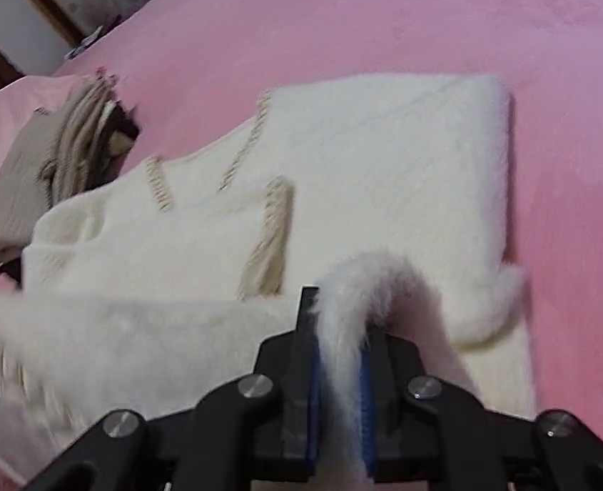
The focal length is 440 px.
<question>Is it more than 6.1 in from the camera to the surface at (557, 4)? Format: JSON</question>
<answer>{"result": true}</answer>
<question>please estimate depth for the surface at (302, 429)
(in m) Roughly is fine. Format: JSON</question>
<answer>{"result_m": 0.08}</answer>
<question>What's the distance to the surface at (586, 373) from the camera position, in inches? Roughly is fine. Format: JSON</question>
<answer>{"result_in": 6}</answer>
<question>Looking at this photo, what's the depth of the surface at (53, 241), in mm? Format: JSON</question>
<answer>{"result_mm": 470}</answer>
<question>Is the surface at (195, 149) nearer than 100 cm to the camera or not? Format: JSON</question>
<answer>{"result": true}</answer>
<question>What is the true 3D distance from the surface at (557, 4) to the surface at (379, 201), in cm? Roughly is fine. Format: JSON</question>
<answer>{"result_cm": 24}</answer>
